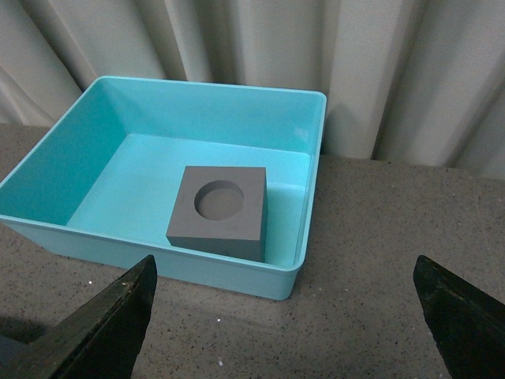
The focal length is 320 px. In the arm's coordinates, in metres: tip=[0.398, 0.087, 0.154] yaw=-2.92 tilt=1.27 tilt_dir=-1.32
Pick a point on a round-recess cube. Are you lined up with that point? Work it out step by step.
Round-recess cube: pixel (222, 208)
Going straight down, the gripper lands: below the picture
Error right in the picture ≈ -0.053 m
Error up in the picture ≈ 0.151 m
Picture right, in the arm's axes = (cos(yaw), sin(yaw)) = (cos(-2.92), sin(-2.92)) = (-0.976, -0.220)
Picture up, in the arm's axes = (-sin(yaw), cos(yaw)) = (0.220, -0.976)
Move = error right * picture right + error up * picture up = -0.053 * (-0.976, -0.220) + 0.151 * (0.220, -0.976) = (0.085, -0.136) m
New position = tip + move = (0.398, 0.087) + (0.085, -0.136) = (0.483, -0.049) m
Length of the move = sqrt(0.085^2 + (-0.136)^2) = 0.160 m
Lined up (within 0.02 m)? 0.160 >= 0.02, so no
